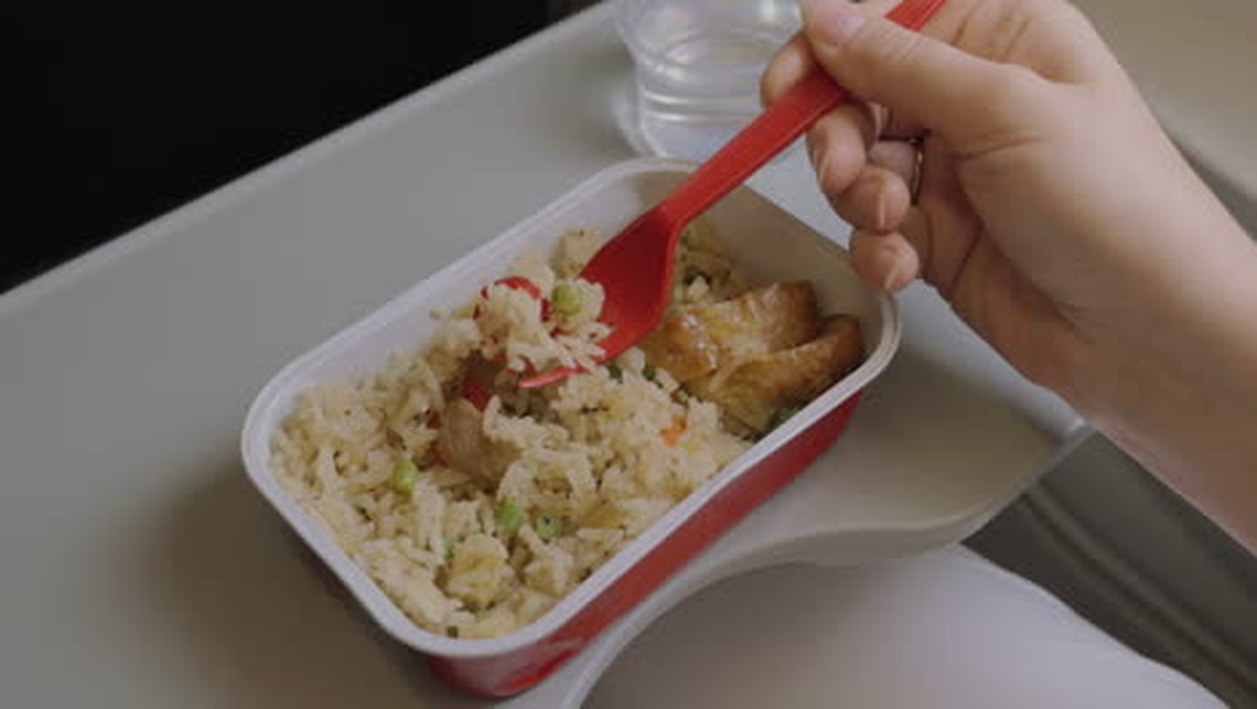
The span of the white food container from edge to edge is 4 inches.
The white food container has a depth from the camera of 18 inches.
distance from the chicken piece located at column 734, row 331 to the white food container located at column 667, row 535 is roughly 3 inches
